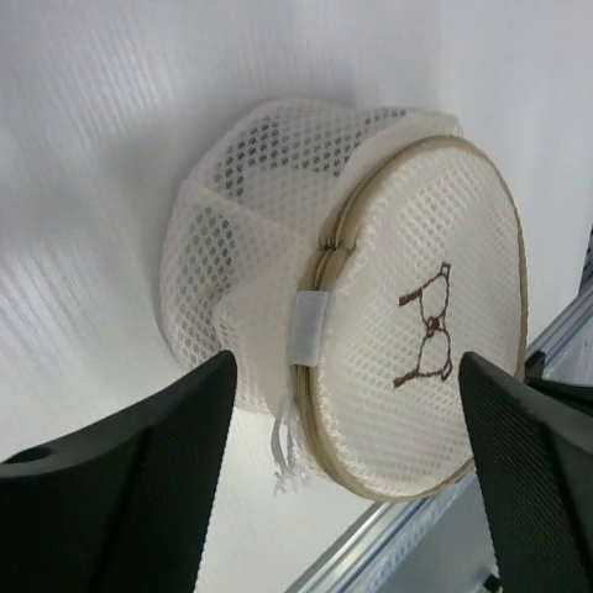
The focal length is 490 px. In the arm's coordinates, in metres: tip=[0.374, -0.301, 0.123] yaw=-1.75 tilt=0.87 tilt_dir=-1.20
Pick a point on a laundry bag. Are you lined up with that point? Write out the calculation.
Laundry bag: pixel (368, 321)
Where the gripper would land if lowered vertically: (312, 339)
Offset right in the picture ≈ 0.025 m
Offset up in the picture ≈ -0.003 m
Picture right, in the arm's axes = (cos(yaw), sin(yaw)) = (cos(-1.75), sin(-1.75)) = (-0.178, -0.984)
Picture up, in the arm's axes = (-sin(yaw), cos(yaw)) = (0.984, -0.178)
Move = offset right × picture right + offset up × picture up = 0.025 × (-0.178, -0.984) + (-0.003) × (0.984, -0.178) = (-0.007, -0.024) m
Goal = tip + move = (0.374, -0.301) + (-0.007, -0.024) = (0.367, -0.325) m
Distance to move = √((-0.007)² + (-0.024)²) = 0.025 m
Lined up (within 0.02 m)? 0.025 ≥ 0.02, so no
